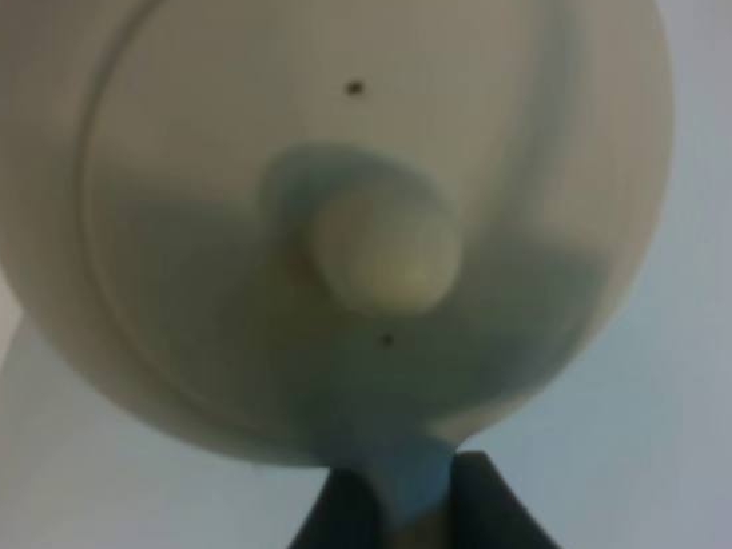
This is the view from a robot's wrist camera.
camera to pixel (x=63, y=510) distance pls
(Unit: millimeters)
Its depth is about 350 millimeters.
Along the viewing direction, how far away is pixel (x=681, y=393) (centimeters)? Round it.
It's about 32 centimeters away.
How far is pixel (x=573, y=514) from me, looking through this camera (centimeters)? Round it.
35 centimeters from the camera.
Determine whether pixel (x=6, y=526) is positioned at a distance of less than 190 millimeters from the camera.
No.
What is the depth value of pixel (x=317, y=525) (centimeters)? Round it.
It's roughly 10 centimeters from the lens.
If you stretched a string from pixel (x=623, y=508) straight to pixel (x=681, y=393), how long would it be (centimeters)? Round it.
roughly 6 centimeters
